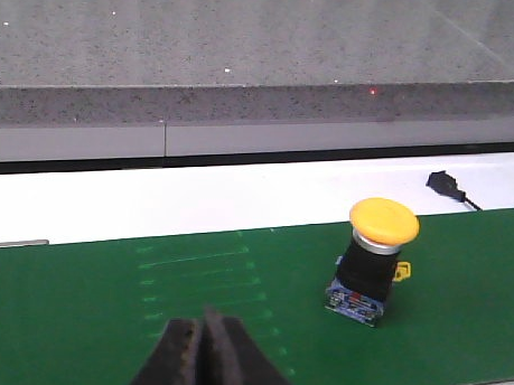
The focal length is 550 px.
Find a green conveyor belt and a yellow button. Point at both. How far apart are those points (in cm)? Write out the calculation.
Green conveyor belt: pixel (30, 337), depth ≈ 32.6 cm
Yellow button: pixel (385, 222), depth ≈ 31.2 cm
Gap across the image ≈ 21.6 cm
Depth gap = 32.6 - 31.2 = 1.4 cm
Total distance = √(gap across the image² + depth gap²) = √(21.6² + 1.4²) = 21.6 cm
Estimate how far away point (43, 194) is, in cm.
53.6
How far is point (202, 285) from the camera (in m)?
0.365
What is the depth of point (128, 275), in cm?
36.8
